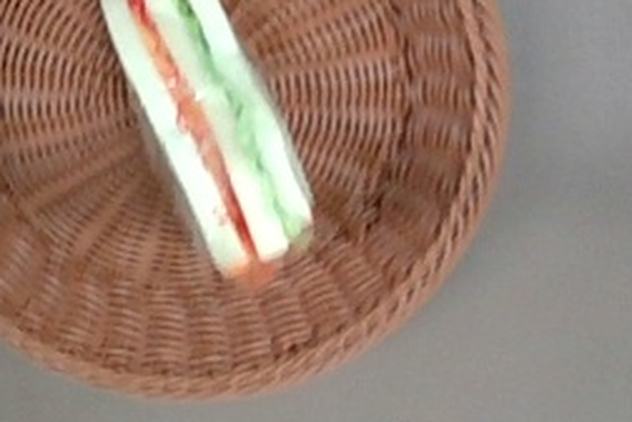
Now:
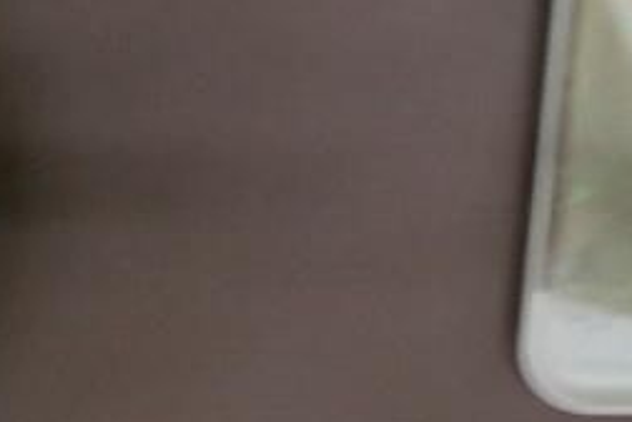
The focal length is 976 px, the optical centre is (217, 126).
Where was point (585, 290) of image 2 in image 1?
out of view
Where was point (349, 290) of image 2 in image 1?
out of view
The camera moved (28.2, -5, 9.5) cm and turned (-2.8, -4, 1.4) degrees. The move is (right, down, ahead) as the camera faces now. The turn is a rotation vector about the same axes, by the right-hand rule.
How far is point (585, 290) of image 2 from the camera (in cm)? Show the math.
Same point in image 1: out of view, so can't triangulate
Estimated depth ≈ 39.7 cm
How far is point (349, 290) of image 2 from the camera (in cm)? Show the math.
Same point in image 1: out of view, so can't triangulate
Estimated depth ≈ 41.0 cm
